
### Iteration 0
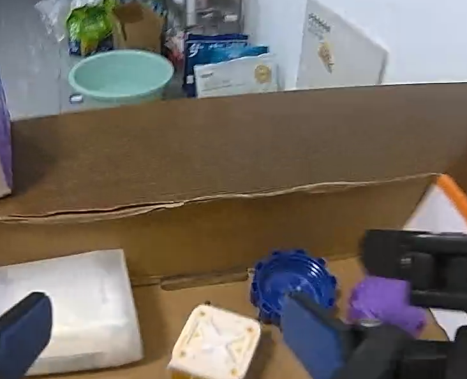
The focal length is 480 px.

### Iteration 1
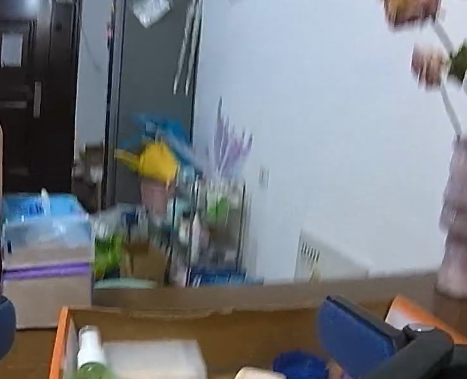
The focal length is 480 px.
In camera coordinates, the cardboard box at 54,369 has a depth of 0.28 m.
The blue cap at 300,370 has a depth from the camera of 0.41 m.
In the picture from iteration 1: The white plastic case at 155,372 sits 0.36 m from the camera.
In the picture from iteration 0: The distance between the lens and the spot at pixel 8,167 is 0.35 m.
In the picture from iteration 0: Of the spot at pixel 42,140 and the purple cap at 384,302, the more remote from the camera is the spot at pixel 42,140.
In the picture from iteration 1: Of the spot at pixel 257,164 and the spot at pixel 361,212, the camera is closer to the spot at pixel 361,212.
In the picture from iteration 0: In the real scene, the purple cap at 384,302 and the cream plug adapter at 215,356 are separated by 0.12 m, point to point.
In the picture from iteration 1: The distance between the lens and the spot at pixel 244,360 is 0.43 m.
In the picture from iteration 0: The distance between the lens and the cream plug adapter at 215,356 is 0.23 m.
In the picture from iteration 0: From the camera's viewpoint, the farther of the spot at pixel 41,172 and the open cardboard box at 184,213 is the spot at pixel 41,172.
